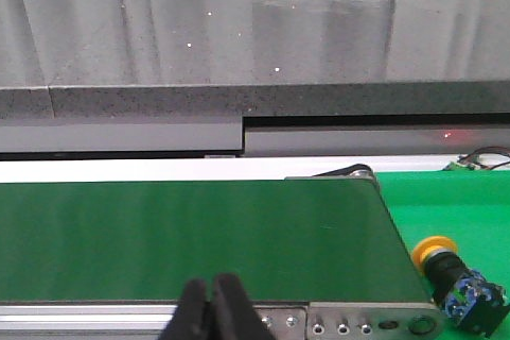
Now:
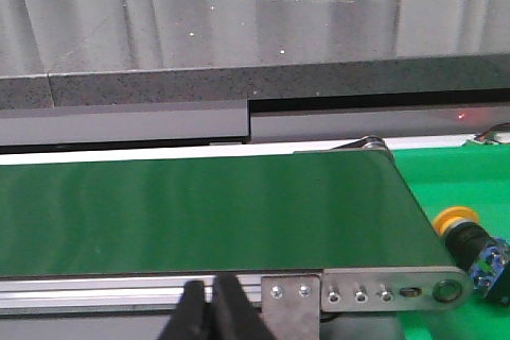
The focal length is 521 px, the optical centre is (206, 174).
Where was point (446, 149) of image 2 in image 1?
[430, 173]
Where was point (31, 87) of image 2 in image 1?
[32, 98]
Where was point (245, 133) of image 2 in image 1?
[239, 146]
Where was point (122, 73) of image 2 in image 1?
[121, 88]
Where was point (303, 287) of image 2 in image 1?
[290, 318]
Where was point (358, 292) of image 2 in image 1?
[341, 324]
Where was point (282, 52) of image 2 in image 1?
[277, 70]
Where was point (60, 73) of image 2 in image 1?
[61, 86]
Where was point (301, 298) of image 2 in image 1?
[288, 328]
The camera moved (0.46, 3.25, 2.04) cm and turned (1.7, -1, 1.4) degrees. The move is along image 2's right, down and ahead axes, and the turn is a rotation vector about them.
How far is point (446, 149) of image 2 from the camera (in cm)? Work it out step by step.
Match in image 1: (430, 173)
Lens distortion: small
With the camera's turn undone = (430, 173) rotated by (-1.7, 1, -1.4) degrees = (441, 183)
Disparity in y = 183 − 149 = 34 px
Pixels from centre = 183 − 174 = 9 px
Depth = (focal length × move down − pixels from centre × move ahead) / disparity = (521 × 3.25 − 9 × 2.04) / 34 = (1693.25 − 18.36) / 34 = 1674.89 / 34 = 49.3 cm
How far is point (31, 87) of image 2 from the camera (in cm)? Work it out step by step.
Match in image 1: (32, 98)
Lens distortion: small
With the camera's turn undone = (32, 98) rotated by (-1.7, 1, -1.4) degrees = (41, 118)
Disparity in y = 118 − 87 = 31 px
Pixels from centre = 118 − 174 = -56 px
Depth = (focal length × move down − pixels from centre × move ahead) / disparity = (521 × 3.25 − (-56) × 2.04) / 31 = (1693.25 − (-114.24)) / 31 = 1807.49 / 31 = 58.3 cm
